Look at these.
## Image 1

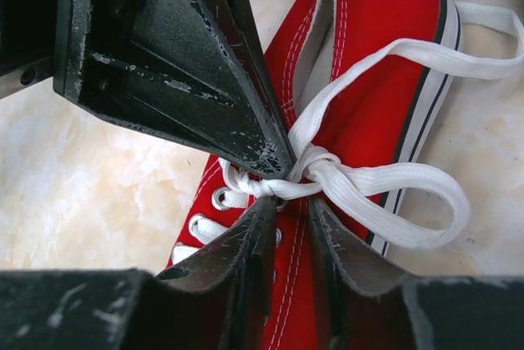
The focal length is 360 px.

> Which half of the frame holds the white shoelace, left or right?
right
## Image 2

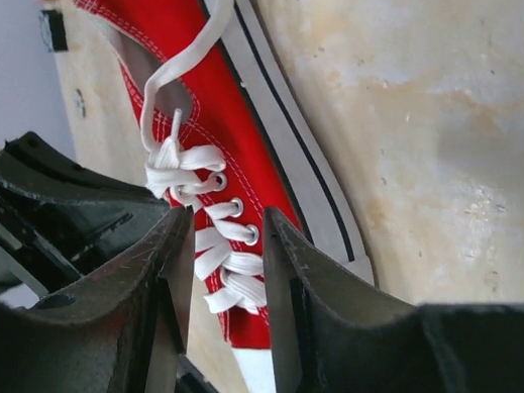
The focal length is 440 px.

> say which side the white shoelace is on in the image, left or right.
left
